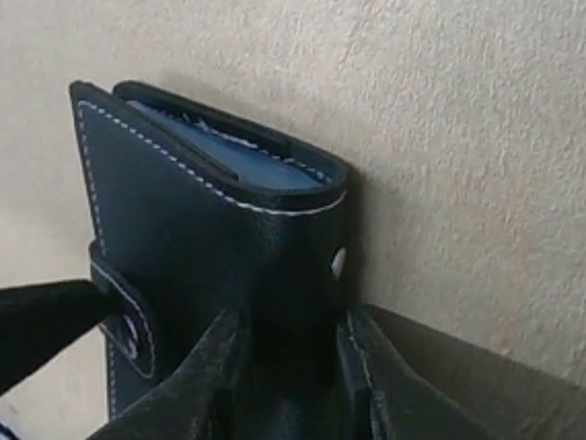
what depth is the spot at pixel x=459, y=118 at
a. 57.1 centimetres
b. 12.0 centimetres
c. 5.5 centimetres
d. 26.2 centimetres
b. 12.0 centimetres
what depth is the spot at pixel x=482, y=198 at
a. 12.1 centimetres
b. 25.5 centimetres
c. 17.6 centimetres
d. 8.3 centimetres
a. 12.1 centimetres
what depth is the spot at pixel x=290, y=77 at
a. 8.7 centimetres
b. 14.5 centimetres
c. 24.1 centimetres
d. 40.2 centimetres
b. 14.5 centimetres
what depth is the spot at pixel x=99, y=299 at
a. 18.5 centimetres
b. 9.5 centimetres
a. 18.5 centimetres
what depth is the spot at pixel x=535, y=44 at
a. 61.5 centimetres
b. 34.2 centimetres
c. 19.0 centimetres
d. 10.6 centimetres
d. 10.6 centimetres
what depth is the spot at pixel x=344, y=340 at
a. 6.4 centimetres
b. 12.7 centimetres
b. 12.7 centimetres
